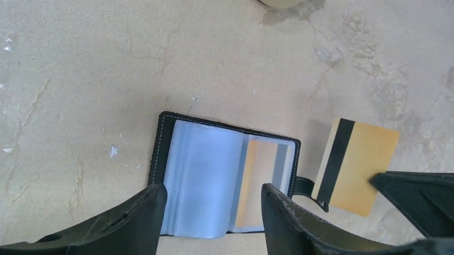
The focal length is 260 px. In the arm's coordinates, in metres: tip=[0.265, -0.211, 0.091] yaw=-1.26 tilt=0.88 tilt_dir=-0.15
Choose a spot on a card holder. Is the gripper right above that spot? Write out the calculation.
Card holder: at (215, 159)
Where the gripper would land: (173, 171)
Error right in the picture ≈ 0.038 m
Error up in the picture ≈ 0.009 m
Picture right, in the arm's axes = (cos(yaw), sin(yaw)) = (cos(-1.26), sin(-1.26)) = (0.306, -0.952)
Picture up, in the arm's axes = (-sin(yaw), cos(yaw)) = (0.952, 0.306)
Move = error right · picture right + error up · picture up = 0.038 · (0.306, -0.952) + 0.009 · (0.952, 0.306) = (0.020, -0.033) m
New position = tip + move = (0.265, -0.211) + (0.020, -0.033) = (0.285, -0.244) m
Distance to move = √(0.020² + (-0.033)²) = 0.039 m
Lined up (within 0.02 m)? 0.039 ≥ 0.02, so no
